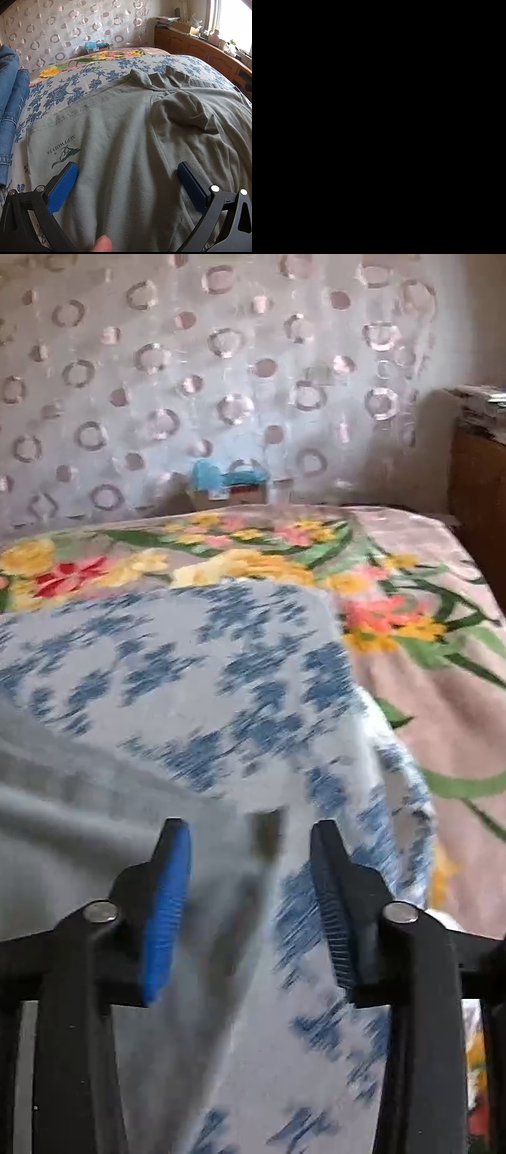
Query: What depth does the camera see the wooden cabinet at (197, 50) at in inches? Round it. Don't use digits.
Result: Forty inches.
Query: What depth does the camera see the grey pants at (130, 126) at in inches? Round it. Don't use digits.
Result: Five inches.
Query: What depth does the camera see the blue-flowered sheet at (95, 77) at in inches? Round it. Don't use digits.
Result: Eight inches.
Query: What depth does the camera see the point at (68, 43) at in inches? Round it. Don't use digits.
Result: Forty-nine inches.
Query: What depth does the camera see the point at (52, 61) at in inches? Round it. Don't use digits.
Result: Fifty-three inches.
Query: What depth does the camera see the point at (177, 92) at in inches? Round it. Don't use digits.
Result: Six inches.
Query: Estimate the distance between the camera and the point at (187, 110). (in inches) Round it. Don't use digits.
Result: Five inches.
Query: Could you tell me how far apart the grey pants at (130, 126) and the wooden cabinet at (197, 50) really are in inches? Round it. Don't use digits.
Result: Fifty-nine inches.
